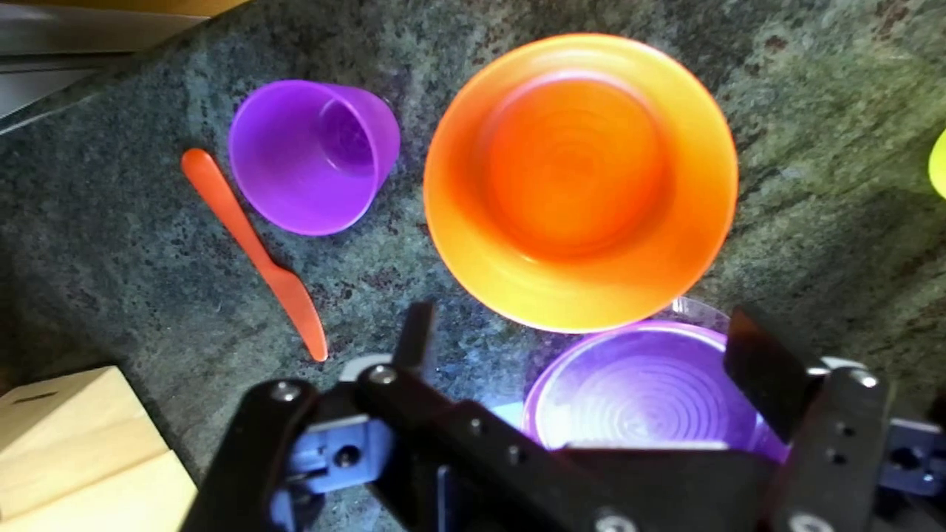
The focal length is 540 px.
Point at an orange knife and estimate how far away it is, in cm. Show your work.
Position in the image: (262, 258)
Endpoints: (188, 150), (327, 349)
Apparent span = sqrt((327 - 188)^2 + (349 - 150)^2) = 243 px
True span: about 16.8 cm
Depth = focal length * true span / apparent span = 540 * 16.8 / 243 = 37.3 cm
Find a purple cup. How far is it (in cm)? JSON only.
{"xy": [310, 158], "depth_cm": 33.4}
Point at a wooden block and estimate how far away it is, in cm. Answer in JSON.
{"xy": [89, 459], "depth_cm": 39.6}
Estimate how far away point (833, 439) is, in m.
0.089
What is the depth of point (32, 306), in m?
0.432
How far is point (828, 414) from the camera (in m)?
0.096
